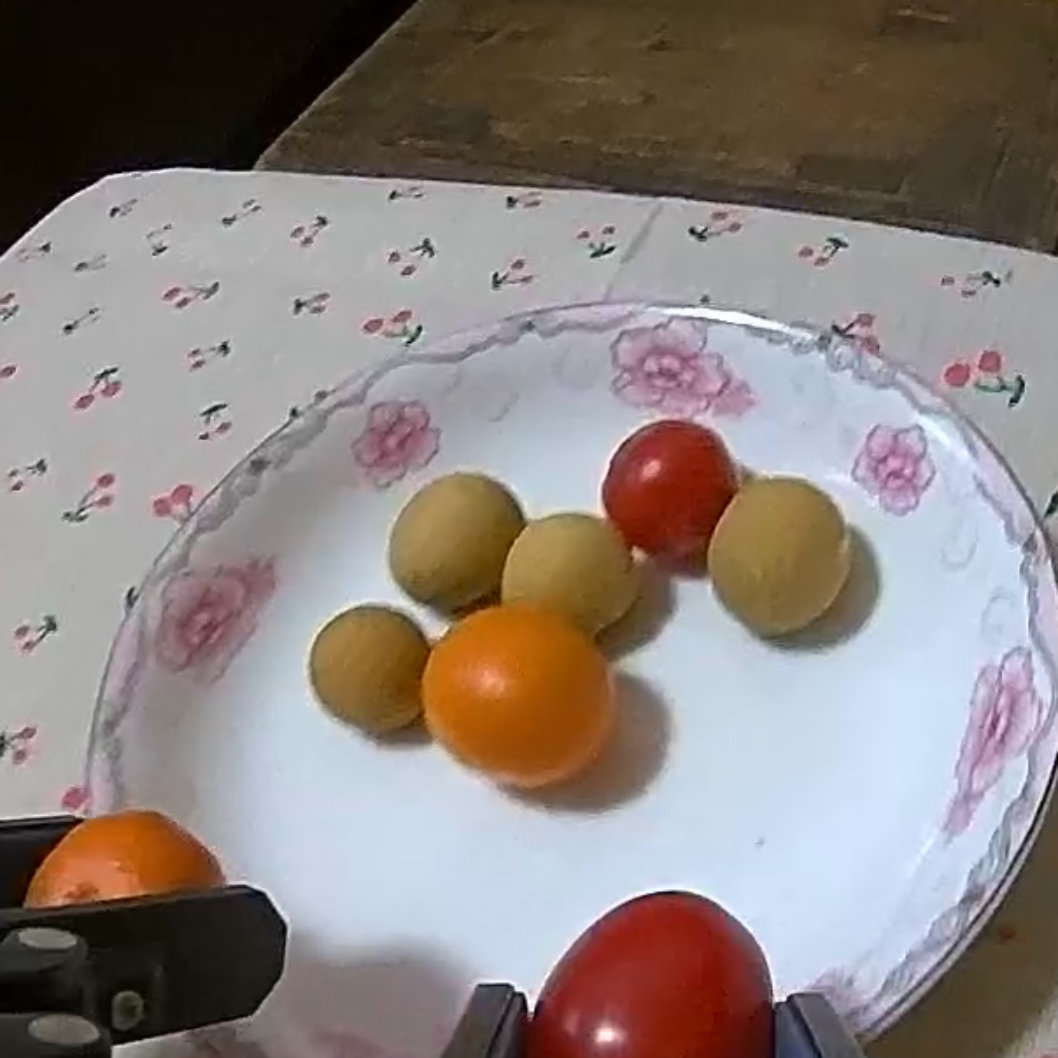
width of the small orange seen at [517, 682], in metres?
0.036m wide.
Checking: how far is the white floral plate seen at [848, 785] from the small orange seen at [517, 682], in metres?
That's roughly 0.063m.
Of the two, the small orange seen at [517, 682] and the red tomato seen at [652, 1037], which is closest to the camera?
Looks like the red tomato.
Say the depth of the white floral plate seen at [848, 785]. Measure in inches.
About 9.4in.
